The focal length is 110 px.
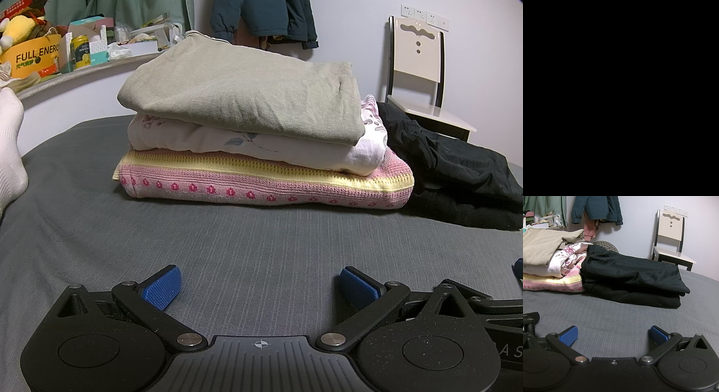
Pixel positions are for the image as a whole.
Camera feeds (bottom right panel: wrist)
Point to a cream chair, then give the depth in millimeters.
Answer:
(671, 240), 1211 millimeters

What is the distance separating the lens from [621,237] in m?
1.331

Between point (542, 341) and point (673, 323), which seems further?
point (673, 323)

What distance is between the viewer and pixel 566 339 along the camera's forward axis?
9.3 centimetres

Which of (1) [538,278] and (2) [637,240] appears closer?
(1) [538,278]

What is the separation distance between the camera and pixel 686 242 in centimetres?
121.5

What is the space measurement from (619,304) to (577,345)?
0.096 meters

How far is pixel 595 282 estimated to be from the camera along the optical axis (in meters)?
0.184

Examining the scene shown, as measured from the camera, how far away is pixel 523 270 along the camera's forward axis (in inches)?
6.73

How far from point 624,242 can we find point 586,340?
1.441 m

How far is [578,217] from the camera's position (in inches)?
31.17

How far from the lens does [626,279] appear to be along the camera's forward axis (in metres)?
0.180

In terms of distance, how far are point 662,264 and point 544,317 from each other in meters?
0.266

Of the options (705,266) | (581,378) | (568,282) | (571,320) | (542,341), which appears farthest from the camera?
(705,266)

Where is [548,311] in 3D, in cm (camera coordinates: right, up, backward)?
(-12.0, -2.8, -15.8)

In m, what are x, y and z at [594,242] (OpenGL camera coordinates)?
(-0.346, 0.691, -1.374)

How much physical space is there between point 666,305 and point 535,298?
25.1 cm

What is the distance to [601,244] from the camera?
1386 mm
